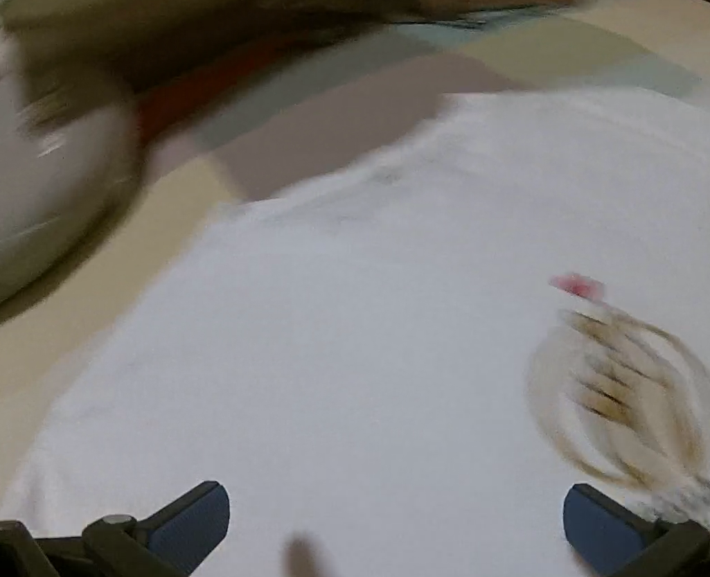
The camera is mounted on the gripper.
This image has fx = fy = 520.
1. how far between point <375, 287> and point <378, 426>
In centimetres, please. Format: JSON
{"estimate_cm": 7.4}
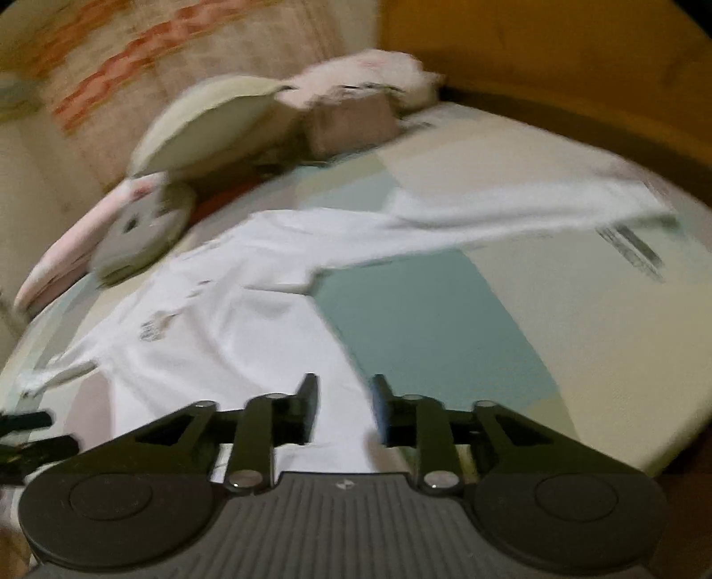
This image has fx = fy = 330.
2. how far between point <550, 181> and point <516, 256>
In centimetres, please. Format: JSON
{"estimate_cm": 12.9}
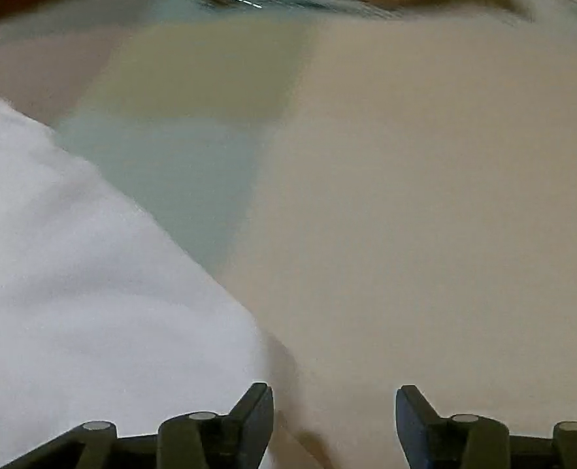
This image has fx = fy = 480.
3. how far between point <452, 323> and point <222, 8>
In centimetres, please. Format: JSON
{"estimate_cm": 33.1}
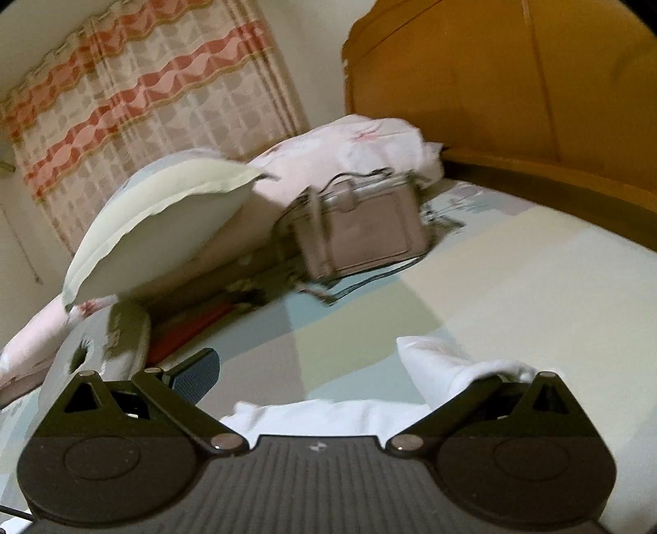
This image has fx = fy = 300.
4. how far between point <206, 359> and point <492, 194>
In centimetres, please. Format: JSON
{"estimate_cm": 59.9}
